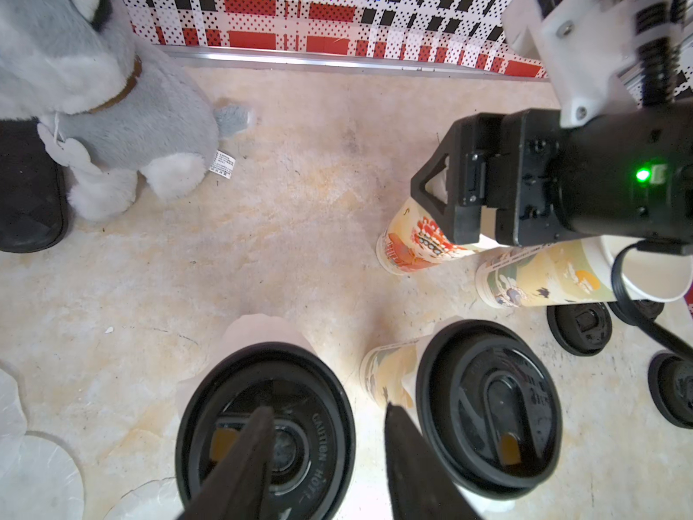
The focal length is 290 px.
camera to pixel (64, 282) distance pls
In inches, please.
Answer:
~11 in
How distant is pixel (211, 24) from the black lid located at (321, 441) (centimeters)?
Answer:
~50 cm
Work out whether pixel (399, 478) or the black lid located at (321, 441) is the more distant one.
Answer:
the black lid located at (321, 441)
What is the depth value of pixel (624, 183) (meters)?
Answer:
~0.13 m
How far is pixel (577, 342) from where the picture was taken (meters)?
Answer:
~0.40 m
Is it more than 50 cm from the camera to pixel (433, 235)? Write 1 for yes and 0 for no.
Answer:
0
